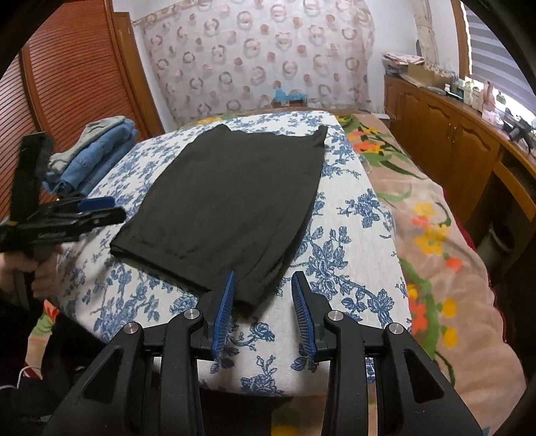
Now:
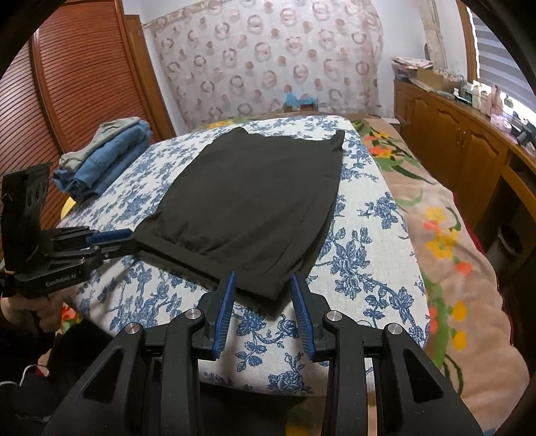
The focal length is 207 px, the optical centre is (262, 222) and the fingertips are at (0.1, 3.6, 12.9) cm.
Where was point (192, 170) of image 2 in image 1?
[173, 169]
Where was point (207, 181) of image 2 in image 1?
[186, 180]
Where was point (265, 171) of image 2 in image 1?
[243, 168]
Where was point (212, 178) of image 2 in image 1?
[190, 177]
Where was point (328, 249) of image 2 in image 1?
[304, 250]
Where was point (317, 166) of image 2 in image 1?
[298, 163]
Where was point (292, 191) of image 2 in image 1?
[269, 189]
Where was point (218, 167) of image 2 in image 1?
[200, 166]
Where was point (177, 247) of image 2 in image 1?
[155, 250]
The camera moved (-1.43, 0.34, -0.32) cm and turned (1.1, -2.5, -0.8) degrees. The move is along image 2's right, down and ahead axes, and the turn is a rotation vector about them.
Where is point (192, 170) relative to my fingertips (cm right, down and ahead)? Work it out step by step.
In image 1: (173, 169)
Lens distortion: small
With the camera's turn undone = (173, 169) rotated by (-1.1, 2.5, 0.8) degrees = (185, 173)
Parallax in x = 185 − 192 = -7 px, too small to triangulate
Depth by eye ≈ 28.9 cm
Right of the camera ≈ -10.4 cm
Down from the camera ≈ -7.7 cm
From the fingertips = (right, down, depth) − fingertips = (-10.4, -7.7, 28.9) − (0.1, 3.6, 12.9) = (-10.5, -11.3, 16.0) cm
Between the fingers? no
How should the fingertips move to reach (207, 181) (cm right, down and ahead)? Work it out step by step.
In image 1: (186, 180)
Lens distortion: too large to triangulate
Depth by eye ≈ 25.7 cm
Right of the camera ≈ -7.0 cm
Down from the camera ≈ -5.3 cm
From the fingertips = (right, down, depth) − fingertips = (-7.0, -5.3, 25.7) − (0.1, 3.6, 12.9) = (-7.1, -8.9, 12.8) cm
Between the fingers? no
